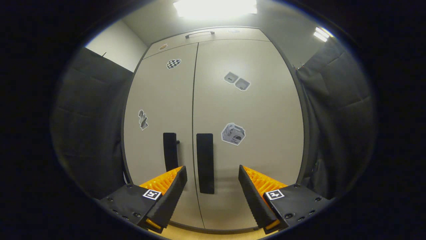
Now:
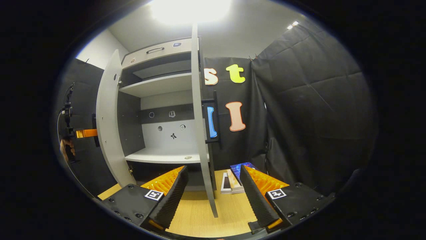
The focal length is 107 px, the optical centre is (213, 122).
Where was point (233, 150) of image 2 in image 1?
hidden
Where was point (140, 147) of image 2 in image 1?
hidden
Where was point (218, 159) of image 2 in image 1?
hidden
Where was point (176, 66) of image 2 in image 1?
hidden
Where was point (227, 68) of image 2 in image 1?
hidden
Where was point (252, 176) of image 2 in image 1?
on the gripper
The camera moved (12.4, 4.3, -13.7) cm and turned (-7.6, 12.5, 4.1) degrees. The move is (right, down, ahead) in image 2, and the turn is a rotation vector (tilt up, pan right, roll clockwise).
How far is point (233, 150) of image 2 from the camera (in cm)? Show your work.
In image 1: hidden, so can't triangulate
Estimated depth ~ 101.3 cm
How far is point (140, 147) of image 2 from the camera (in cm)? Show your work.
In image 1: hidden, so can't triangulate
Estimated depth ~ 61.3 cm
